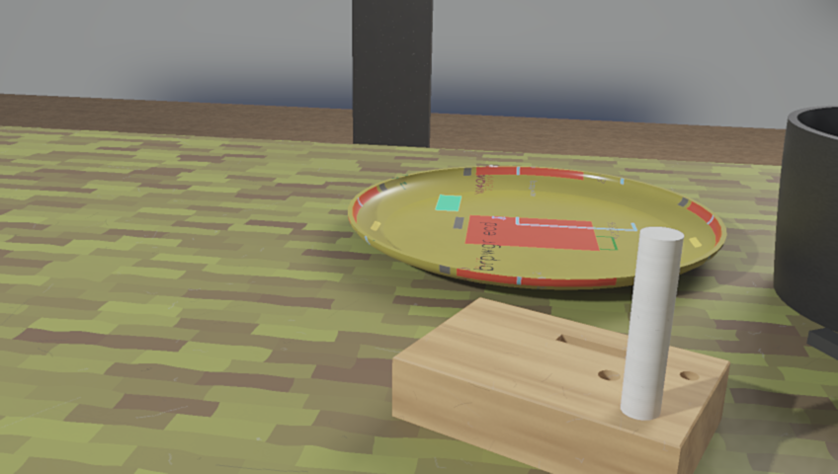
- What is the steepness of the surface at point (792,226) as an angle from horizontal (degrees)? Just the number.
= 86
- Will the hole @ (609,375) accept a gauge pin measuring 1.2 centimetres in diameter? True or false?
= false
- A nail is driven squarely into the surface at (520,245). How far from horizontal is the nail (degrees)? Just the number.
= 90
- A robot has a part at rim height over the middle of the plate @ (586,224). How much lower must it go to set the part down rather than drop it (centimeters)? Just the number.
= 1.0
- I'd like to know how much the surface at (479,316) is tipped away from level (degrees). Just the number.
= 0
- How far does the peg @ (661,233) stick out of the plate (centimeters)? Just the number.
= 4.9
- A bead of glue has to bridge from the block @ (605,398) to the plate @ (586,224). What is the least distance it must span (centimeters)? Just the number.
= 3.9
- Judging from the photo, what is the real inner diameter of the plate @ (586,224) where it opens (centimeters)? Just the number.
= 18.0
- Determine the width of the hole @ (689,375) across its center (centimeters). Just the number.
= 0.6
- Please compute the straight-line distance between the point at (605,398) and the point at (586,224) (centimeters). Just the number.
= 20.9
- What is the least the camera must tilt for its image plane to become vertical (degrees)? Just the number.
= 19
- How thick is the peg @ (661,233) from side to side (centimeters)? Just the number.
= 1.0
